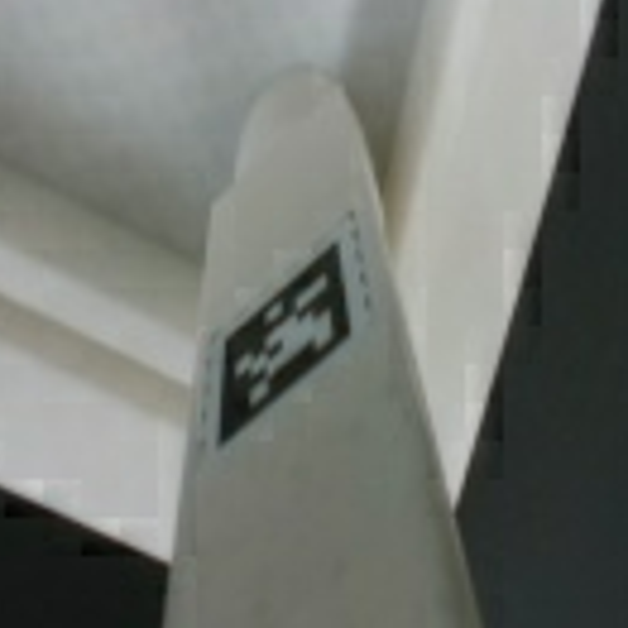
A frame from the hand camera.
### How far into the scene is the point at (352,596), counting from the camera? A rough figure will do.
I'd say 7 cm.

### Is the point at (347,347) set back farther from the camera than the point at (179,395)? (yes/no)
no

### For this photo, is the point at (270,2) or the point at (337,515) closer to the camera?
The point at (337,515) is in front.

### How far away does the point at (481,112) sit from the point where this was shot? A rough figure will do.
It's about 16 cm away.

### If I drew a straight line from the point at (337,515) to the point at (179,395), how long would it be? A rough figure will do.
It comes to 9 cm.

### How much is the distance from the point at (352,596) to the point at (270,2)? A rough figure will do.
Around 12 cm.

